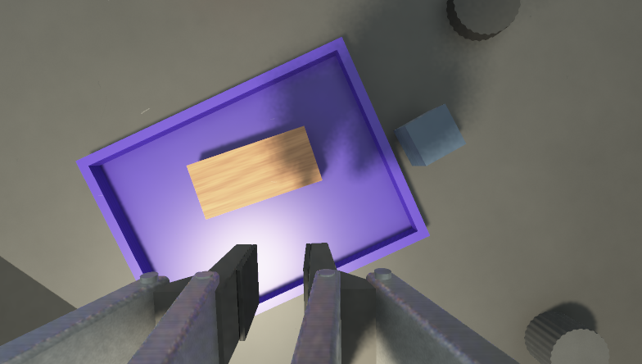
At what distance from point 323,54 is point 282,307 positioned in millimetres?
183

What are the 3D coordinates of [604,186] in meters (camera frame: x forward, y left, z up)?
(0.251, -0.210, -0.003)

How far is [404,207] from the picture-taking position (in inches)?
9.32

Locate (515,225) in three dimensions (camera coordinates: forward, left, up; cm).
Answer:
(25.0, -14.4, -3.3)

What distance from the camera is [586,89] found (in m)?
0.25

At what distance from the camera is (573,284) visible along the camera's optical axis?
0.833ft

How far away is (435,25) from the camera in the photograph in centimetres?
23.9

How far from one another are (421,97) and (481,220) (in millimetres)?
102

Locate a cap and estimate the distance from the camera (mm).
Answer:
(482, 10), 228 mm

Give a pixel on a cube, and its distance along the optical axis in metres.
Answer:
(430, 136), 0.214 metres

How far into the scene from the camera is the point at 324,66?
23.5 centimetres

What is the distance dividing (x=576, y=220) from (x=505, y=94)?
10.9 cm

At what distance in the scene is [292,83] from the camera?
0.23 m

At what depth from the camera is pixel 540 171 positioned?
24.8cm

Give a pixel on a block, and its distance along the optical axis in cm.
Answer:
(255,172), 21.5 cm

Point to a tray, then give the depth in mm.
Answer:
(282, 225), 239 mm

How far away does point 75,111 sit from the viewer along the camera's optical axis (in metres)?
0.23

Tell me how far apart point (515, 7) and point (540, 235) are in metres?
0.16

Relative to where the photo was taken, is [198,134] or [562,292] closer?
[198,134]
